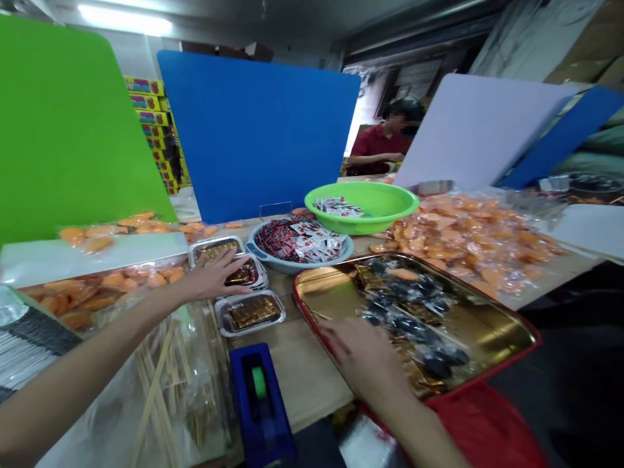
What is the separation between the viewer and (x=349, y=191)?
0.738m

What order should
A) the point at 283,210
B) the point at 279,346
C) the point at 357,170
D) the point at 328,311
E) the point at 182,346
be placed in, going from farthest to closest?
the point at 357,170 → the point at 283,210 → the point at 328,311 → the point at 279,346 → the point at 182,346

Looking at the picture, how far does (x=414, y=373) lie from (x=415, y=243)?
481 mm

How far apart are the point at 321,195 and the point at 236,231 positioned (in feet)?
1.156

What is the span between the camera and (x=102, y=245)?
1.281 ft

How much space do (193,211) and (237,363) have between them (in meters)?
0.662

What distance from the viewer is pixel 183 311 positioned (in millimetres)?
352

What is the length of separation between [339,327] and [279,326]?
187 mm

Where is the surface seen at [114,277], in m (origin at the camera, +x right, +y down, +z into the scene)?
(-0.452, 0.134, 0.387)

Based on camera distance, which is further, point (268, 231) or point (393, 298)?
point (268, 231)

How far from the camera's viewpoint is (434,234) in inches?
30.78

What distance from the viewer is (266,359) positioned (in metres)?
0.300

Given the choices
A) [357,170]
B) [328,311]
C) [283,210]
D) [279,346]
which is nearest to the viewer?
[279,346]

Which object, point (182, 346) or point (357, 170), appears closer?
point (182, 346)

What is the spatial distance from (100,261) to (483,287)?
96.4cm

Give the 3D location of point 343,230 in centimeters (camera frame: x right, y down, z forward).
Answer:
(8.3, -1.2, 61.2)

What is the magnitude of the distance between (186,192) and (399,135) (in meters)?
1.809

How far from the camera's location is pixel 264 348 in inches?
12.32

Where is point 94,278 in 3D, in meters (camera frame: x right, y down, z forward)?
(-0.515, 0.143, 0.391)

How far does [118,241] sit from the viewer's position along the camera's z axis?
0.419m

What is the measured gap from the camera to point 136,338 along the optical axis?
21.7cm

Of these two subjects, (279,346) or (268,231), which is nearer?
(279,346)

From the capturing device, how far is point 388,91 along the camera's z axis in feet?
21.603
